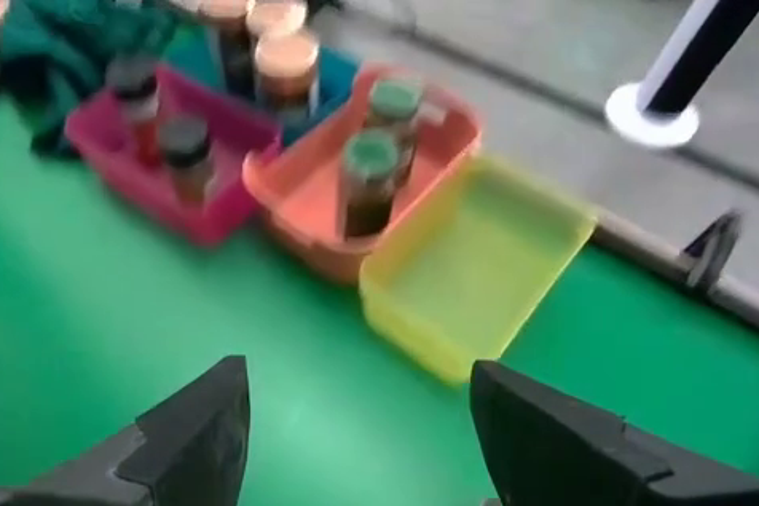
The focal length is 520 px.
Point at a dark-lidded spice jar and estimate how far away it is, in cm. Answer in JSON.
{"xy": [129, 79], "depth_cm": 47.1}
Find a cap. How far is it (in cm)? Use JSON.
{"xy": [184, 133], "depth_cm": 43.3}
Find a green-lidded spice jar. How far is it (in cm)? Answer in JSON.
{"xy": [396, 94], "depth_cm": 45.0}
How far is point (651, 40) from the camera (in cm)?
198.5
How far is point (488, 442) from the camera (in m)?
0.098
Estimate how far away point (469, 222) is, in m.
0.512
